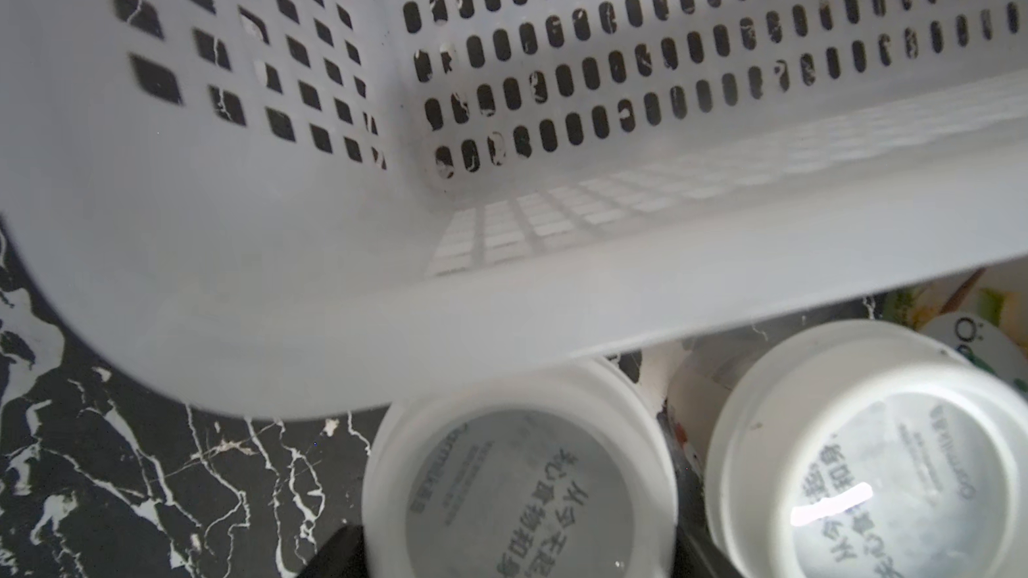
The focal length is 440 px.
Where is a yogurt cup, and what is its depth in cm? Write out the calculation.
Location: (519, 496)
Edges: (369, 571), (676, 508)
Size in the image = sqrt((676 - 369)**2 + (571 - 508)**2) = 313 px
True size ~ 6.3 cm
Depth = focal length * true size / size in the image = 440 * 6.3 / 313 = 8.9 cm
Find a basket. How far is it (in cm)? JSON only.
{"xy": [375, 156], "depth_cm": 13.4}
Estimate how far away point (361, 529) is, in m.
0.090
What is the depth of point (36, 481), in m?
0.163
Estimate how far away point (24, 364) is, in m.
0.161
